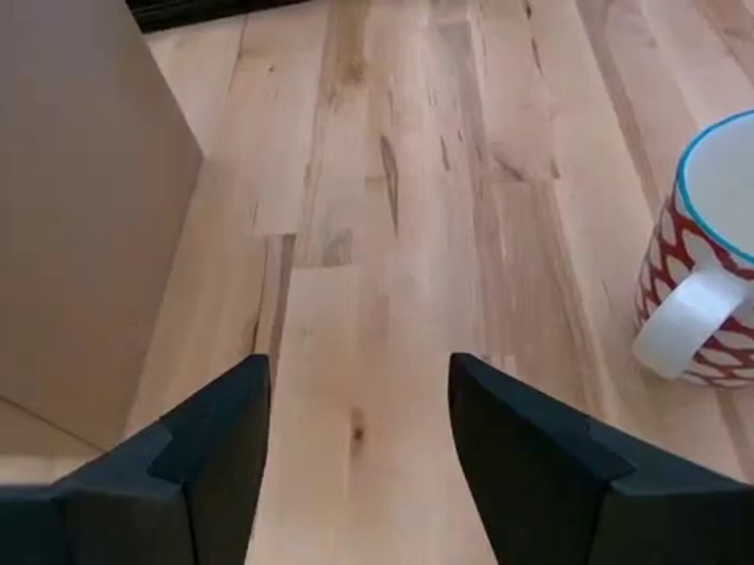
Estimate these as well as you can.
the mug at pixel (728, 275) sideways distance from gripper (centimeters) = 13.8 right
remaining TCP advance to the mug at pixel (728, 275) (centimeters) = 7.7
